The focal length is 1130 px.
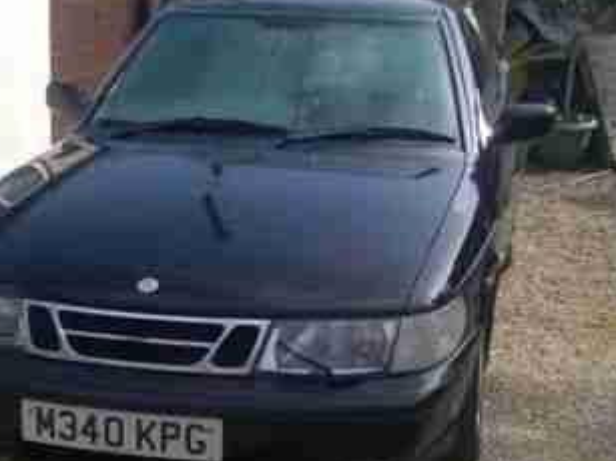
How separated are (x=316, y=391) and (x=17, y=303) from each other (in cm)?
86

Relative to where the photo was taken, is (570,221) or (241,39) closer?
(241,39)

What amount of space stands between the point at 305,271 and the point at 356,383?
351mm

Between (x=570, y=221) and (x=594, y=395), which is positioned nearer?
(x=594, y=395)

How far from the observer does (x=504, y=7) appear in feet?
37.4

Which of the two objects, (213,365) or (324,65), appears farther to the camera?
(324,65)

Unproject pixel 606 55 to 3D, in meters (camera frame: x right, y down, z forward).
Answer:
(2.87, -1.68, 10.98)

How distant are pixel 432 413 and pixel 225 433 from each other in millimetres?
551

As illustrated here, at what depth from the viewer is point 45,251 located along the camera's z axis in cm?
321

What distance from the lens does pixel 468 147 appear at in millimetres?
4080

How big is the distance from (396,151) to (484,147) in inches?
16.5

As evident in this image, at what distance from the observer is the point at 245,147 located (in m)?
3.97

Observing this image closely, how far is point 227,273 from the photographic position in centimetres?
307

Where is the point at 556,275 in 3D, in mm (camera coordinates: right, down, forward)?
(1466, 268, 6703)

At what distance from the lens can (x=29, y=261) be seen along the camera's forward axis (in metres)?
3.18

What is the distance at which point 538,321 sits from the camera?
5701 mm

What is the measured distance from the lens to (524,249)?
738cm

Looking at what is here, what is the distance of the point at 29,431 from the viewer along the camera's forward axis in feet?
9.86

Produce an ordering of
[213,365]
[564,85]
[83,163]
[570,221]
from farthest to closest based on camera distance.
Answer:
1. [564,85]
2. [570,221]
3. [83,163]
4. [213,365]

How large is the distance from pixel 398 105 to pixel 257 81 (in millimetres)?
550

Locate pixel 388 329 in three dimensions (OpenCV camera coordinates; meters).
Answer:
(0.21, 0.26, 2.97)

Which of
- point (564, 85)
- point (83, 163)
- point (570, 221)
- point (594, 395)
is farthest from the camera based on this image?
point (564, 85)

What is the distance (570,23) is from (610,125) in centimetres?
140
